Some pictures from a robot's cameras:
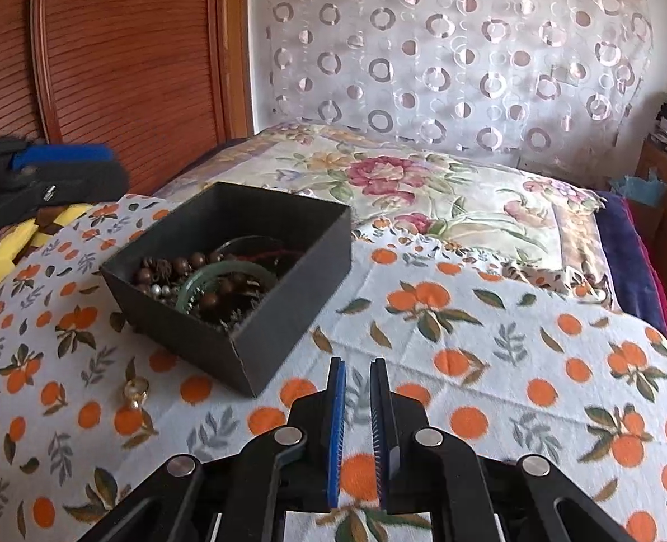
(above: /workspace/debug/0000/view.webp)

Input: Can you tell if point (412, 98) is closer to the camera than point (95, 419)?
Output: nope
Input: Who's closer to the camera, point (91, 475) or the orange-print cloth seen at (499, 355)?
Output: point (91, 475)
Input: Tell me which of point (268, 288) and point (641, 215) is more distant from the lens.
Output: point (641, 215)
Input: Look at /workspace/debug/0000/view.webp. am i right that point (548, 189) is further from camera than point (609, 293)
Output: yep
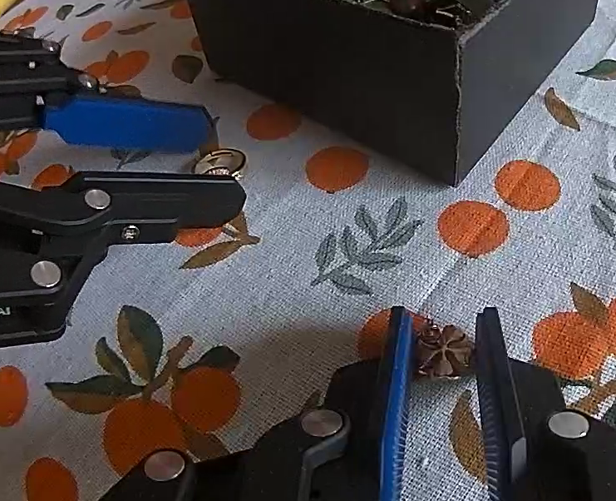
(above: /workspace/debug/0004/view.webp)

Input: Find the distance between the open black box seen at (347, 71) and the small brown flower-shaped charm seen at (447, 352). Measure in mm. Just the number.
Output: 85
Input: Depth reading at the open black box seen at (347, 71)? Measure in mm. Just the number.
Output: 146
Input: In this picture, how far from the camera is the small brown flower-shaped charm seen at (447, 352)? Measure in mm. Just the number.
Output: 122
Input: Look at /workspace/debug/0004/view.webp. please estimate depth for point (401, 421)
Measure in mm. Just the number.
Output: 90
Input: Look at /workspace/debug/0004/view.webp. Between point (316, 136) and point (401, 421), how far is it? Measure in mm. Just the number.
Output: 115
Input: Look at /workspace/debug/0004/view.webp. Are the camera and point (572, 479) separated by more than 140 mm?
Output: nope
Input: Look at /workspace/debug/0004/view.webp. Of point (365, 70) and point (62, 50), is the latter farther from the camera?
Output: yep
